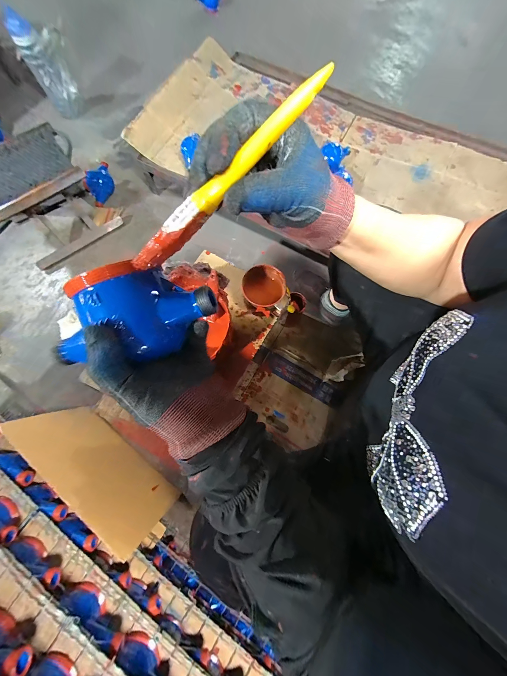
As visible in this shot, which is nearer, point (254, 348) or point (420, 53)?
point (254, 348)

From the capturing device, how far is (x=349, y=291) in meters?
0.45

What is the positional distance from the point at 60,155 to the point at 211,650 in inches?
50.78

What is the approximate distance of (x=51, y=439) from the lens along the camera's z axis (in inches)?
21.75

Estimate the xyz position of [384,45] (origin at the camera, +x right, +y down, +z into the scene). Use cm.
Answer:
(70.5, -157.8, 132.3)

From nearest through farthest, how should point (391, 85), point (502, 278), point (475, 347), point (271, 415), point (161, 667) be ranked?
point (475, 347) < point (502, 278) < point (161, 667) < point (271, 415) < point (391, 85)

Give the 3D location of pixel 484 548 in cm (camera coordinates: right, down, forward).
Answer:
(12.9, 11.8, 13.7)

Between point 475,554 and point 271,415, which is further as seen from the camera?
point 271,415

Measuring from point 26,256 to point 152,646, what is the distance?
3.714ft

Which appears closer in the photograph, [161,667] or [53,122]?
[161,667]

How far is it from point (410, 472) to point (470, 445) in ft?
0.15

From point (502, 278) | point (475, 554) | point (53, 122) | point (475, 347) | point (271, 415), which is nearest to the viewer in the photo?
point (475, 554)

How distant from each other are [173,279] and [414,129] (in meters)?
1.16

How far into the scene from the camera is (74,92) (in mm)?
1052

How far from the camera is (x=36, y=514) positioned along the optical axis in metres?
0.43

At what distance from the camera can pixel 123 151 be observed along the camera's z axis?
1.06 metres

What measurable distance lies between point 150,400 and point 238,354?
38.6 centimetres

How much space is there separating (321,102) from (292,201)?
1.18 meters

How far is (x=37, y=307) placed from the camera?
2.818 ft

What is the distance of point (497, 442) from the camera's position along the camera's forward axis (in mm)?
151

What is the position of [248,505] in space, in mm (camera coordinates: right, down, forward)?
(-4, 133, 195)

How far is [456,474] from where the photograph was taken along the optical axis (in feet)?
0.53

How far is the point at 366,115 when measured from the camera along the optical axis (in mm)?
991
